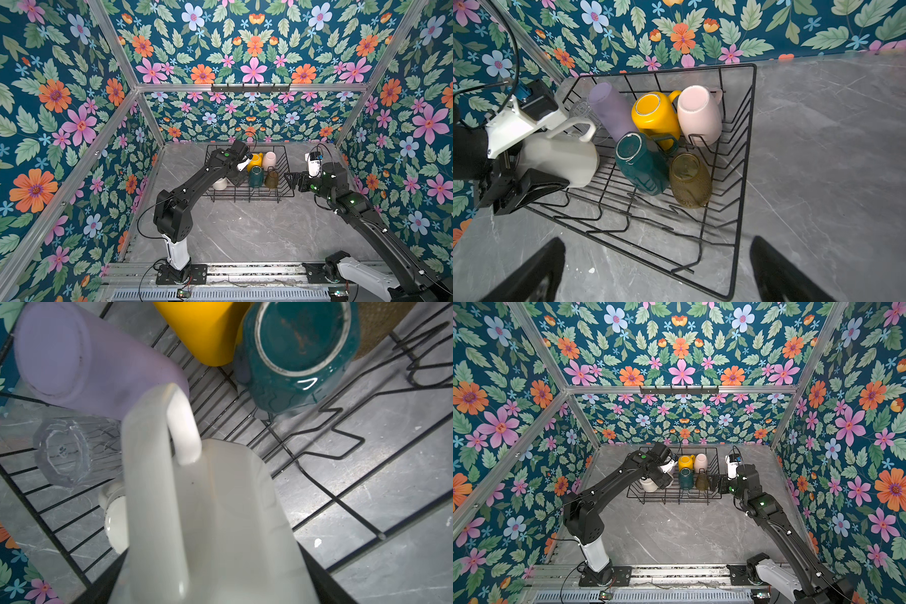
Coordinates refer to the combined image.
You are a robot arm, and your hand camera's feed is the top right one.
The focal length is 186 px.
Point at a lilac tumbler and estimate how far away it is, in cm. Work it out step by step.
Position in the image: (607, 108)
Edges: (599, 120), (627, 100)
Size in the image = √((627 − 599)² + (120 − 100)²) = 34 px
Real size ≈ 7.0 cm
Distance = focal length × real size ÷ size in the image = 186 × 7.0 ÷ 34 = 38.3 cm
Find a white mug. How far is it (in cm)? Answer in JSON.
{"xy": [564, 156], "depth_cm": 27.9}
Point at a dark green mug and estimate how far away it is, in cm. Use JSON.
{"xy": [639, 166], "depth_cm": 29.2}
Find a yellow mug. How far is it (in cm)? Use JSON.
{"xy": [653, 116], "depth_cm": 33.6}
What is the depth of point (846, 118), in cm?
33.9
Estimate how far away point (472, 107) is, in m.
0.611
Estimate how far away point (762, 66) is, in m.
0.465
